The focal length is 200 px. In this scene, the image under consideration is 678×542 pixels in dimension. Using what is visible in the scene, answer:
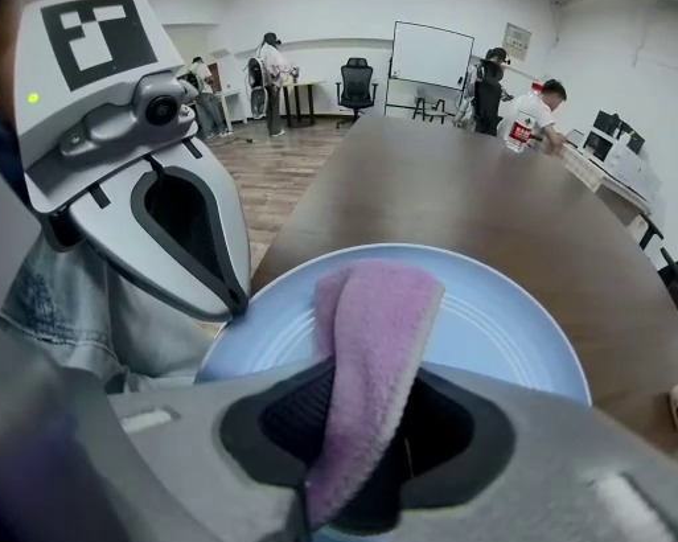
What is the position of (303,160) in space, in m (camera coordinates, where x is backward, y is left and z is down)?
(-2.208, 0.452, -1.312)

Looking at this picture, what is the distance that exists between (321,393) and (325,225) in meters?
0.18

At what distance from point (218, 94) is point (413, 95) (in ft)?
11.71

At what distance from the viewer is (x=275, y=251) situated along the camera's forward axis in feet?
0.69

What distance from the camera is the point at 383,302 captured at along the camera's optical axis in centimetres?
9.9

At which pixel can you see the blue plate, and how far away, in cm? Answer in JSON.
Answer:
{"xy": [506, 324], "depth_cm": 12.2}

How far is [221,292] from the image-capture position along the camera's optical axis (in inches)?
4.06

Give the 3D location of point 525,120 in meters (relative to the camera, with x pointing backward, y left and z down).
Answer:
(-0.358, -0.556, -0.458)

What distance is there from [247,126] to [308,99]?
1472 millimetres

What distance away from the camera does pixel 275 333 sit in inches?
5.54

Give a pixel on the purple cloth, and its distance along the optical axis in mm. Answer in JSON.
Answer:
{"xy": [379, 324], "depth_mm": 96}

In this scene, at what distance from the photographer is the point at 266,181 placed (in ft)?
6.30

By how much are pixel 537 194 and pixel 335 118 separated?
405.7cm

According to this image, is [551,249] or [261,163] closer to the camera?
[551,249]

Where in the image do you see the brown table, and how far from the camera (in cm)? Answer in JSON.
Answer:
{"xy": [467, 192], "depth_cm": 26.9}

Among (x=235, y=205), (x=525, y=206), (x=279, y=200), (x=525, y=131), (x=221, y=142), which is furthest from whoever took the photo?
(x=221, y=142)

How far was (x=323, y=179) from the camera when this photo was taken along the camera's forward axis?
0.30 m

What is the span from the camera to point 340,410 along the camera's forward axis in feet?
0.30

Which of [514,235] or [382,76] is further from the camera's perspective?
[382,76]

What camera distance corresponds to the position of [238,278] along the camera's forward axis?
11.4cm
